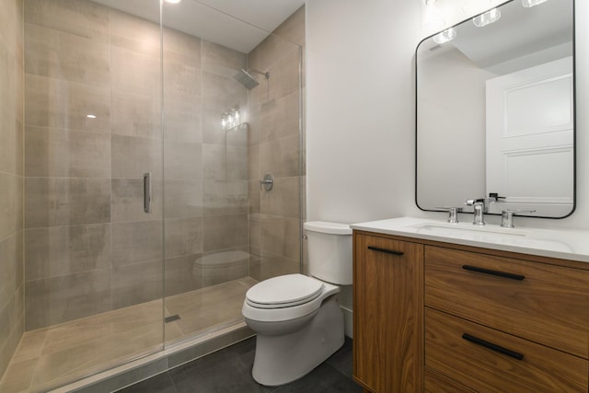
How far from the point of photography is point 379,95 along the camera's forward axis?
1674 millimetres

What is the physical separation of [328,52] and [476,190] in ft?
4.75

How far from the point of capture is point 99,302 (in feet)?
6.98

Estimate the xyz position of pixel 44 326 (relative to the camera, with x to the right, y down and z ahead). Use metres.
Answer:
(-1.80, 0.94, 1.91)

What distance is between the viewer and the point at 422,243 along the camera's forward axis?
101 centimetres

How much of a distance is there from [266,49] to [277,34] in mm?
231

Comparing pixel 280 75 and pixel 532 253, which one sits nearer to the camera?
pixel 532 253

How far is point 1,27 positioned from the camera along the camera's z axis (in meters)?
1.42

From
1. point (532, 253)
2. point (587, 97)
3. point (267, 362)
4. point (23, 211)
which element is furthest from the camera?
point (23, 211)

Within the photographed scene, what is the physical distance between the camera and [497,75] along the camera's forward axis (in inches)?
47.9

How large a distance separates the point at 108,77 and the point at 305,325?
7.91 feet

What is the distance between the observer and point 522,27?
1157 mm

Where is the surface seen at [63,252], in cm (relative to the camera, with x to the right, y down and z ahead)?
(-174, 42, 200)

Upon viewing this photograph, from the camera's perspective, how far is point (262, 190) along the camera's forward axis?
2312 mm

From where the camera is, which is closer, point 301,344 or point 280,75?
point 301,344

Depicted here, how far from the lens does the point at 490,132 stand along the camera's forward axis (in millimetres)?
1235

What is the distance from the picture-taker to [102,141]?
84.6 inches

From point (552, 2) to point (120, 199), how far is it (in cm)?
290

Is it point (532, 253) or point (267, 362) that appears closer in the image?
point (532, 253)

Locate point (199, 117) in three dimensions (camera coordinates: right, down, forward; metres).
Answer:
(-0.80, -0.66, 2.21)

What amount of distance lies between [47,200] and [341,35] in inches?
97.0

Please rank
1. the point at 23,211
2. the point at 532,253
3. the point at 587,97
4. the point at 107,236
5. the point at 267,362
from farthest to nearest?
the point at 107,236 > the point at 23,211 > the point at 267,362 > the point at 587,97 > the point at 532,253

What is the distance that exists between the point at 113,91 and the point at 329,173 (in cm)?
190
